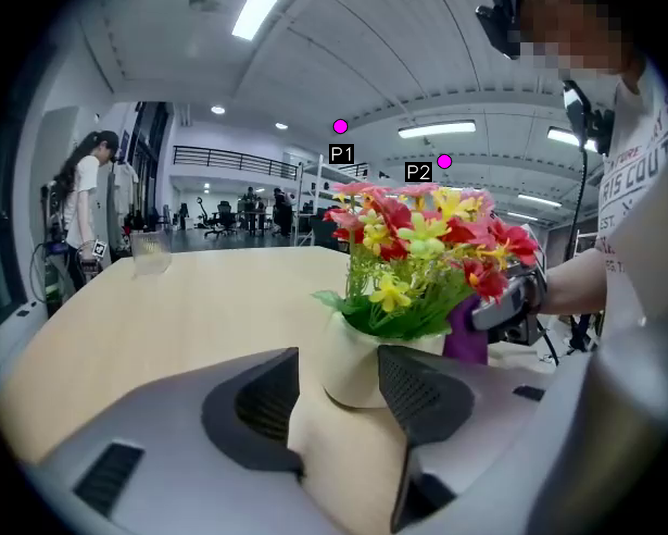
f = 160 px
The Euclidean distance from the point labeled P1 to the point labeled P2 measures 8 ft.
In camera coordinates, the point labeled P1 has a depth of 9 ft.
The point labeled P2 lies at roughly 10 ft from the camera.
